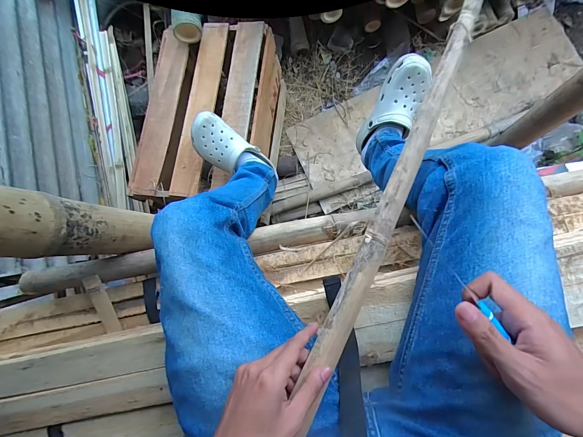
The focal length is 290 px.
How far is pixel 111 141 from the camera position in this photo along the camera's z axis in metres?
1.24

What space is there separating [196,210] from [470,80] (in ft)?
4.21

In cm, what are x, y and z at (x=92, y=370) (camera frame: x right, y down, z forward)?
(-28.4, 21.7, 41.3)

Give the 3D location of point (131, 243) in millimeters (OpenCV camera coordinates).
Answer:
(-277, 44, 501)

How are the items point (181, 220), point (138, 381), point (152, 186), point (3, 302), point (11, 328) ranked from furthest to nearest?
1. point (3, 302)
2. point (152, 186)
3. point (11, 328)
4. point (138, 381)
5. point (181, 220)

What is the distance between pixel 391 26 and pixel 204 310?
1.34 metres

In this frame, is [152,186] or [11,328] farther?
[152,186]

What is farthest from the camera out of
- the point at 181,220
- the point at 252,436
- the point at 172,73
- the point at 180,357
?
the point at 172,73

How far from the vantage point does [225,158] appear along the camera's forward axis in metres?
0.73

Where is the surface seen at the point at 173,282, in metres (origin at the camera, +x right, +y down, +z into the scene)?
(-0.136, 0.073, 0.333)

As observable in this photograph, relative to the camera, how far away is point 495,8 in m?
1.14

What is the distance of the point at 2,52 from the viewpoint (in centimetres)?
104.2

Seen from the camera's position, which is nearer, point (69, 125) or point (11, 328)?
point (11, 328)

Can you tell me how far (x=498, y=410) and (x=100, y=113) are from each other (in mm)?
1528

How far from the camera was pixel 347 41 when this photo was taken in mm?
1267

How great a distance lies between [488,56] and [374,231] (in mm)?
1247

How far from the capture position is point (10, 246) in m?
0.33

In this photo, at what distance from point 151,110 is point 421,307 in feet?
3.10

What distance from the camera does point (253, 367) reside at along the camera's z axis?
271 millimetres

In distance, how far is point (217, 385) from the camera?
0.30 meters

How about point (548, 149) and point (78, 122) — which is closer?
point (548, 149)

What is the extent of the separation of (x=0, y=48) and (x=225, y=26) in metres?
0.83

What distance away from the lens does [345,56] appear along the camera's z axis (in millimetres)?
1273
